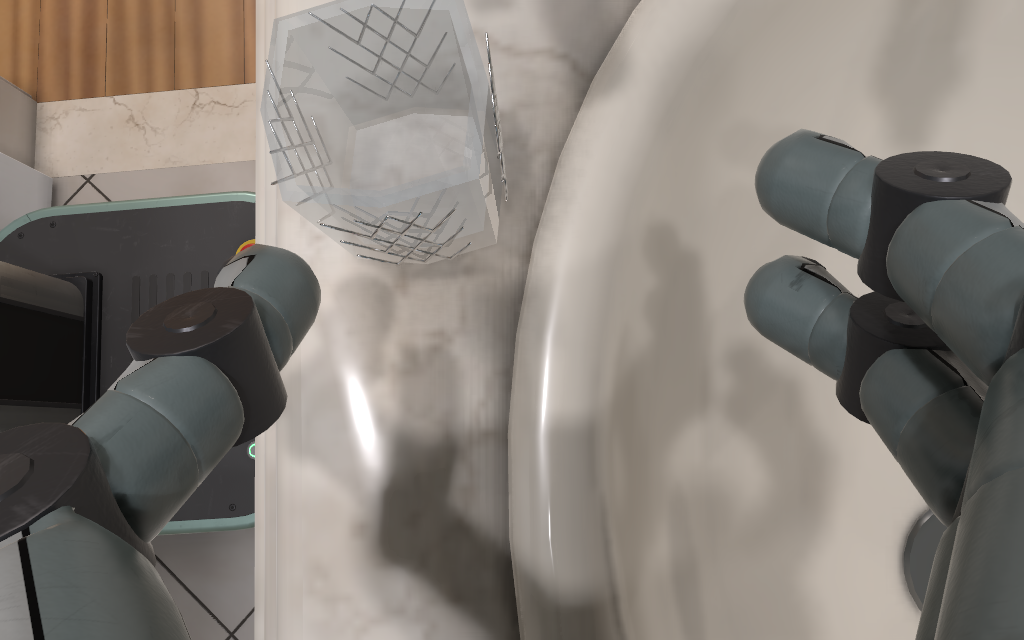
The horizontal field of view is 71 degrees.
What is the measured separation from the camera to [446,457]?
0.697 ft

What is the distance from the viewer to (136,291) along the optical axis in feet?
2.933

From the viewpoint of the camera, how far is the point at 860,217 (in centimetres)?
10.1

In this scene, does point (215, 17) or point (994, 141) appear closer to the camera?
point (994, 141)

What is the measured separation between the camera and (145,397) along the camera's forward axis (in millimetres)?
92

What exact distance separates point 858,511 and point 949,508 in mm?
258

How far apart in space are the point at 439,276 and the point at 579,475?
0.240ft

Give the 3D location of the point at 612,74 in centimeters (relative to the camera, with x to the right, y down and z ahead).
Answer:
(3.1, -7.5, 21.9)

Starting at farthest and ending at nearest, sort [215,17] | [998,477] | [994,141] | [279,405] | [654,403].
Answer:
[215,17] > [994,141] > [654,403] > [279,405] > [998,477]

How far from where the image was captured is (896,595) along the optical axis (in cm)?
31.5

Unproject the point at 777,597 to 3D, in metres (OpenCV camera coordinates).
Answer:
(0.111, 0.117, 0.301)

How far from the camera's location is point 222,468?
0.855 m

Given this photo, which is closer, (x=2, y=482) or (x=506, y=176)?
(x=2, y=482)

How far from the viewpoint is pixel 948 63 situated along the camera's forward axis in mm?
284

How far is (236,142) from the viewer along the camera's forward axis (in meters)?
1.188

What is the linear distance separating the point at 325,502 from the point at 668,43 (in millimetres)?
173

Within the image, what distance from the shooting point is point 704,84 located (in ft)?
0.787

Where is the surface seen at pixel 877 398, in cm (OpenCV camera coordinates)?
(5.2, 1.1, 10.3)

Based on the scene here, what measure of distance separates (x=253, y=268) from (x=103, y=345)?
0.899 meters

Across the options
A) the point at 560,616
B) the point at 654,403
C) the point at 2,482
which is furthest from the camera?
the point at 654,403

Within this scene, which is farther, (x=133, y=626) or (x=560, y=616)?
(x=560, y=616)

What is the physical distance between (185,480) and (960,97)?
1.047 ft

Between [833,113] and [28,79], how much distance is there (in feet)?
4.543
